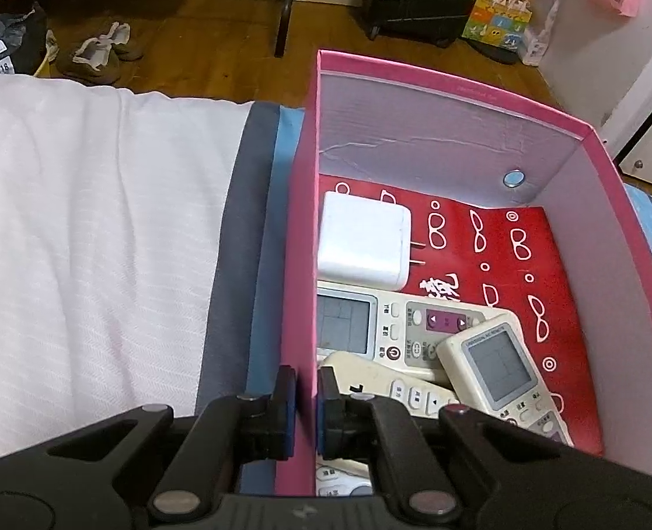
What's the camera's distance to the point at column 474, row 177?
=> 31.2 centimeters
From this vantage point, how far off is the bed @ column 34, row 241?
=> 24.9 centimeters
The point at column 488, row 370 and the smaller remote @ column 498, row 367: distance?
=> 0.8 centimeters
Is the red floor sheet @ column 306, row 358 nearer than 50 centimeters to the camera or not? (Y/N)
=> no red floor sheet in this image
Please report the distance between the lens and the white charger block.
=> 25.4 centimeters
